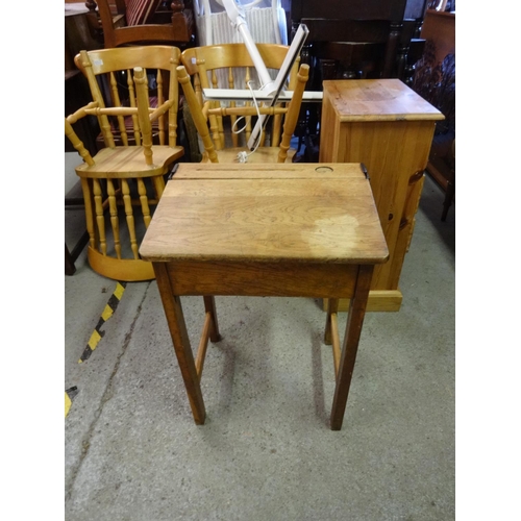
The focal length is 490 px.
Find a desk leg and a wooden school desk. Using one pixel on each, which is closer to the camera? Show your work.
Desk leg: at (351, 344), depth: about 132.4 cm
Wooden school desk: at (265, 250), depth: about 116.9 cm
Comparison: 116.9 < 132.4
Closer to the camera: wooden school desk
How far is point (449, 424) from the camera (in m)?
1.56
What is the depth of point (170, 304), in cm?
128.2
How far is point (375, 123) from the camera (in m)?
1.52
